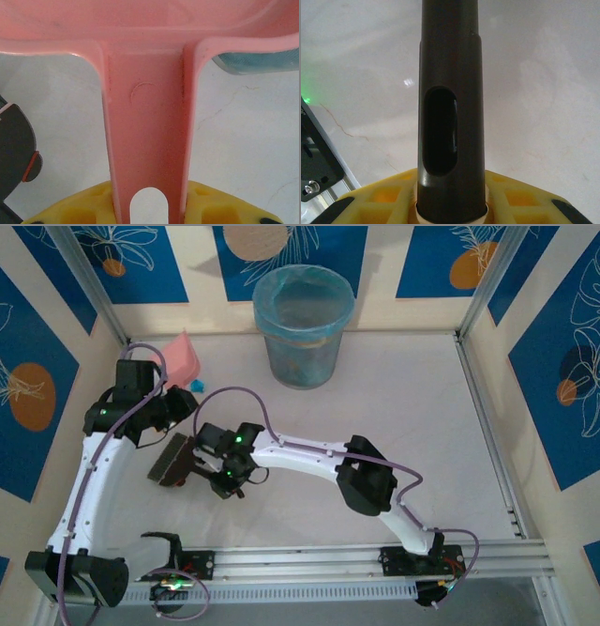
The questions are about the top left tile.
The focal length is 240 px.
> What depth would a depth sensor at the camera report for the spot at pixel (136, 124) (centimetres)? Round it. Return JSON.
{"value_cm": 7}
> What depth would a depth sensor at the camera report for the pink dustpan at (134, 2) (centimetres)? Round it. Return JSON.
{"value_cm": 9}
> What depth would a depth sensor at the camera report for the spot at pixel (106, 101) (centimetres)? Round it. Return JSON.
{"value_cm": 6}
> What depth would a depth sensor at the camera report for the spot at pixel (226, 14) (centimetres)? Round it. Return JSON.
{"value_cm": 9}
> What depth would a depth sensor at the camera report for the spot at pixel (15, 155) (centimetres)? Round it. Return JSON.
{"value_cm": 21}
> What depth would a depth sensor at the camera report for the spot at pixel (297, 214) (centimetres)? Round it. Return JSON.
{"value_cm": 60}
> Looking at this photo, would you say the spot at pixel (35, 8) is nearer to the camera than the spot at pixel (164, 203)? Return JSON.
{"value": true}
> Please give distance of the pink dustpan at (134, 2) from the spot at pixel (226, 14). (Unit: centimetres) Round it. Return JSON.
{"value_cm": 4}
